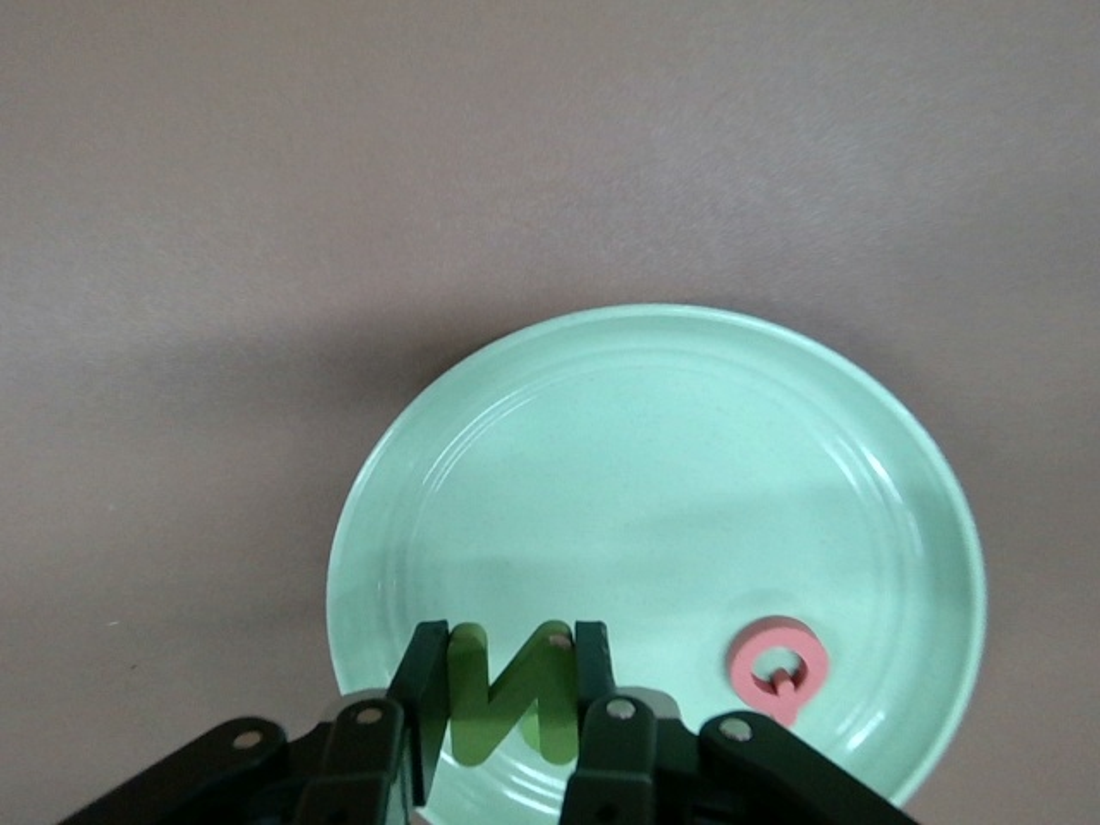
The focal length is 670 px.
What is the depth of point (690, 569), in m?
0.221
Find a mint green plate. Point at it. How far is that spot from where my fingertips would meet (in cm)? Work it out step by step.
Where the fingertips would meet: pixel (510, 657), depth ≈ 16.4 cm
Mint green plate: pixel (674, 473), depth ≈ 21.5 cm
Forward = object depth - fingertip depth = 21.5 - 16.4 = 5.1 cm
Right of the fingertips ≈ 5.0 cm
Down from the fingertips ≈ -4.1 cm
Straight-line distance = √(forward² + right² + down²) = √(5.1² + 5.0² + (-4.1)²) = 8.2 cm
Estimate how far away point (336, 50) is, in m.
0.199
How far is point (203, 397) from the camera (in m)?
0.224
